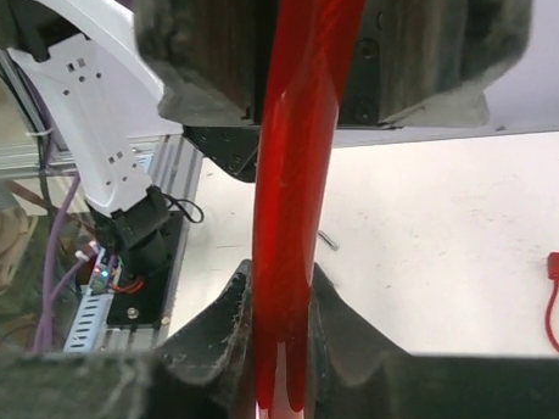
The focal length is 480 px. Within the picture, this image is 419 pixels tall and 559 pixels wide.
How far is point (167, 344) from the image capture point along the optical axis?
0.272 ft

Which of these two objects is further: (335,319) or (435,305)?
(435,305)

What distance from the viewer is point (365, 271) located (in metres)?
0.607

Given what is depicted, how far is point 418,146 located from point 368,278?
28.5 centimetres

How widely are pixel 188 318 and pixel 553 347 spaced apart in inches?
16.50

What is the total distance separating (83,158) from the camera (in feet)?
1.590

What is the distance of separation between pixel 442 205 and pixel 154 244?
15.92 inches

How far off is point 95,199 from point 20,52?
179 millimetres

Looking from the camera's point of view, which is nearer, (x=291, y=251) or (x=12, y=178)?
(x=291, y=251)

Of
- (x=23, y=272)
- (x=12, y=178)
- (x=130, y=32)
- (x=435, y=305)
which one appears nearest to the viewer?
(x=130, y=32)

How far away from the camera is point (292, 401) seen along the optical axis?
113 mm

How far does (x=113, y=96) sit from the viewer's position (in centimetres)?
82.9

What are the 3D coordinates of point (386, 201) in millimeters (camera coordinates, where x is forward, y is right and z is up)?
(693, 157, 12)

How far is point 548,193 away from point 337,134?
0.341 m

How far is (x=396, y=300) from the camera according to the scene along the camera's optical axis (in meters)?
0.572

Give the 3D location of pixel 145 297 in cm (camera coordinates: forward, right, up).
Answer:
(61.1, -17.2, -11.4)

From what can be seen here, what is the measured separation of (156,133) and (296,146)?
2.760 feet

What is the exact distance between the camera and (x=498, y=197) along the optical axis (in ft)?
2.211

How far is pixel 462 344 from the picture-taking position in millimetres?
520

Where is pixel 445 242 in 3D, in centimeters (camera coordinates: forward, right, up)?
(62.6, 22.0, -4.5)

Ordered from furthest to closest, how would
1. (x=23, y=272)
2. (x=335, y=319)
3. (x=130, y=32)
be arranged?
(x=23, y=272)
(x=130, y=32)
(x=335, y=319)

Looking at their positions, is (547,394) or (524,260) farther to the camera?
(524,260)

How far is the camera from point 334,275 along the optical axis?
1.995 feet
